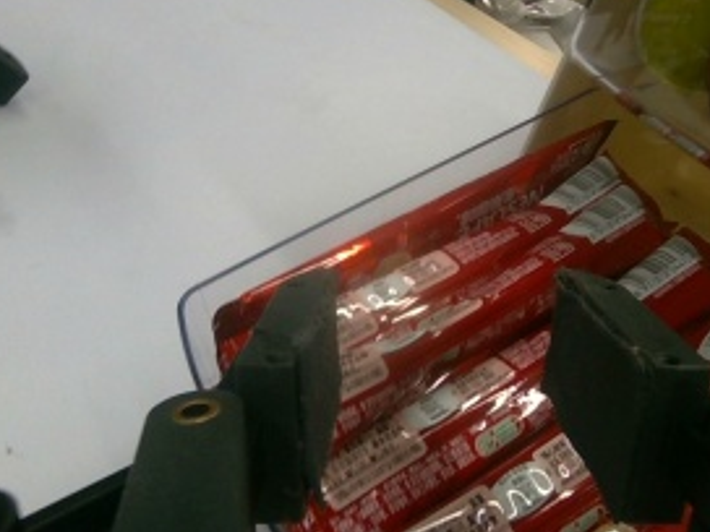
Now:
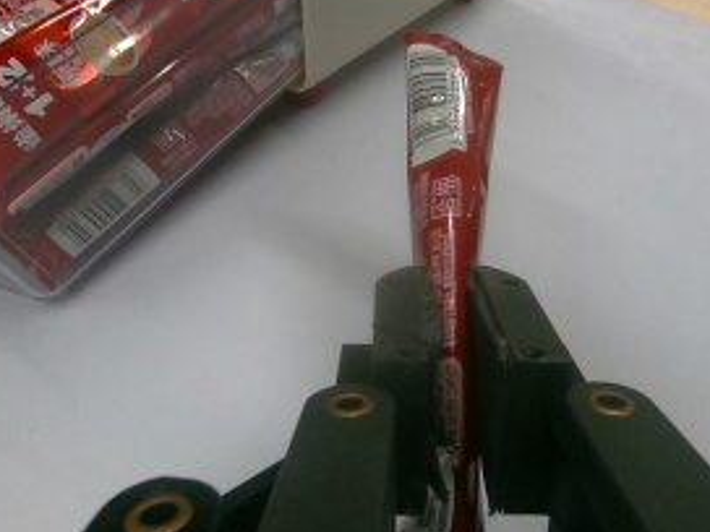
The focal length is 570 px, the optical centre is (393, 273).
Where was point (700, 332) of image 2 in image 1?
out of view
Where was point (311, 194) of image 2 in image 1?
out of view
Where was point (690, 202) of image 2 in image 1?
out of view
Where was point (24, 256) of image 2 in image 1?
out of view
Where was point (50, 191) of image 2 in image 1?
out of view
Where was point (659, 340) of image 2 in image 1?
out of view
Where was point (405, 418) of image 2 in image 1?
on the gripper
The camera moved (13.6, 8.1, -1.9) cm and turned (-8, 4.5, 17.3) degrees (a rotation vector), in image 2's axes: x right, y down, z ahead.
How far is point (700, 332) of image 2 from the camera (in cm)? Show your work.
In image 1: out of view, so can't triangulate
Depth by eye ≈ 17.6 cm
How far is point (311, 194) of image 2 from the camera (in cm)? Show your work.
In image 1: out of view, so can't triangulate
Depth by eye ≈ 20.0 cm
